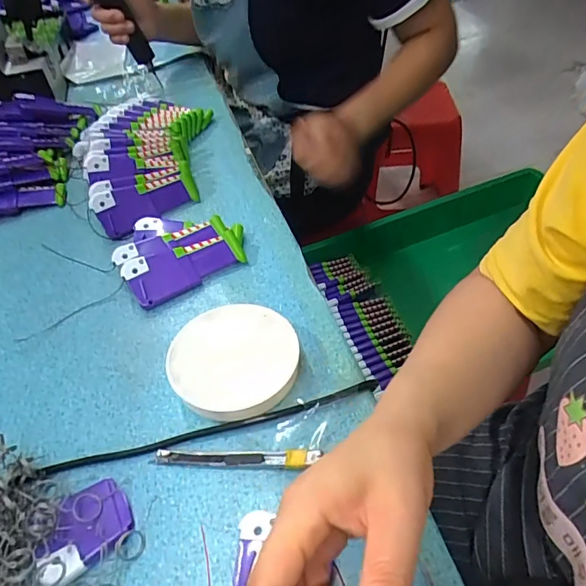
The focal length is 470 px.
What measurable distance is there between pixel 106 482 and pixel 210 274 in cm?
21.4

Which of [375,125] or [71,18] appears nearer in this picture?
[375,125]

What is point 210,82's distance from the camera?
817 millimetres

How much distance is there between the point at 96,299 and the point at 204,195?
0.192 m

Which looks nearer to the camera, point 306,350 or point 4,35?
point 306,350

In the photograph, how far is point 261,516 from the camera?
0.320 meters

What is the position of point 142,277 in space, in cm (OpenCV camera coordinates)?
(-14.8, -1.5, 46.0)

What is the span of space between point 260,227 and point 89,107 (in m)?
0.414

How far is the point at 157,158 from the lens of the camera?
58.8cm

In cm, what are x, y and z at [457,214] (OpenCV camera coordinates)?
(32.2, -15.4, 91.5)

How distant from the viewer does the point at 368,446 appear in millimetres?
243

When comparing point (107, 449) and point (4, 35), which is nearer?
point (107, 449)

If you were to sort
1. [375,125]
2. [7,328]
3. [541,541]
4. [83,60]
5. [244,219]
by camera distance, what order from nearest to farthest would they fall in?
[541,541], [7,328], [244,219], [375,125], [83,60]

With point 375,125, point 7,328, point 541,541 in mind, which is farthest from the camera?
point 375,125

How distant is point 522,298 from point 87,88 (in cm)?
79.8

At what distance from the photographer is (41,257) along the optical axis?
1.719 ft

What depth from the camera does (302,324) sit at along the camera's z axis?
1.425 ft

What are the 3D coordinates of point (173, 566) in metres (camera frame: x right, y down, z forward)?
(-0.079, 0.181, 0.309)

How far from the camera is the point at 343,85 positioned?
784 mm

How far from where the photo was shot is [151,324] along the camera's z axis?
0.448 meters

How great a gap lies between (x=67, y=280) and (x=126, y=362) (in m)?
0.139

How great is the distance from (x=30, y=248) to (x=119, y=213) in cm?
11.2

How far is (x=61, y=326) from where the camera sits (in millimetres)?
456
